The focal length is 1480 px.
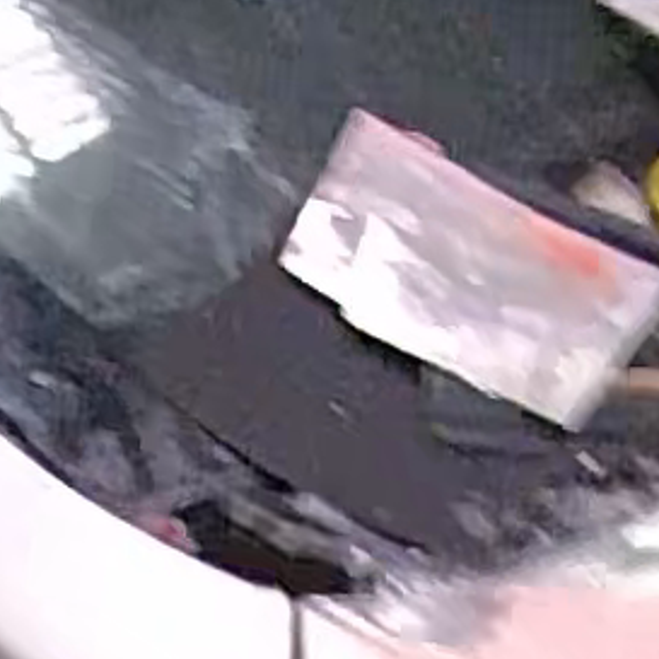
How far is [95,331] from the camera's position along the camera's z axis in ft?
2.20

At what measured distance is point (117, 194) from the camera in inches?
28.13

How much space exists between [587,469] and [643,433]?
0.102 ft

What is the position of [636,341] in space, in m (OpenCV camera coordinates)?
(0.145, 0.006, 0.693)

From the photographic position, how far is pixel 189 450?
2.130ft

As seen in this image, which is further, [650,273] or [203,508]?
[650,273]

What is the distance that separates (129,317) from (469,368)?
0.16m

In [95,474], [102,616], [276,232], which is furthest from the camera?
[276,232]

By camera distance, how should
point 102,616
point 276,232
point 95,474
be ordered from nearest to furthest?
point 102,616
point 95,474
point 276,232

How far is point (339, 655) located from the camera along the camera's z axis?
0.56 meters

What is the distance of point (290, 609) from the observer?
56.4cm

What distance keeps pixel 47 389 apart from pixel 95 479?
0.155 ft

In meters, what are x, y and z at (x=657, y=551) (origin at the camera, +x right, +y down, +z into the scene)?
(0.139, 0.094, 0.617)

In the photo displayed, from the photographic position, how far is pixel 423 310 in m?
0.69

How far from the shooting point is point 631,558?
621mm

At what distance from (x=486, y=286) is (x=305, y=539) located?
15.7 centimetres

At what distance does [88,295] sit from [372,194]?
0.472 ft

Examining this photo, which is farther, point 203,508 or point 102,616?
point 203,508

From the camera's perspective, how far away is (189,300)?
2.234 feet

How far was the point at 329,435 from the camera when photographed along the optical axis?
666 mm

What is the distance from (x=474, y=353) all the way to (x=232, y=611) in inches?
7.35

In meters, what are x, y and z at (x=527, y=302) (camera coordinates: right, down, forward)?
(0.094, -0.013, 0.698)

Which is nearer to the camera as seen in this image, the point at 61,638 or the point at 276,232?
the point at 61,638
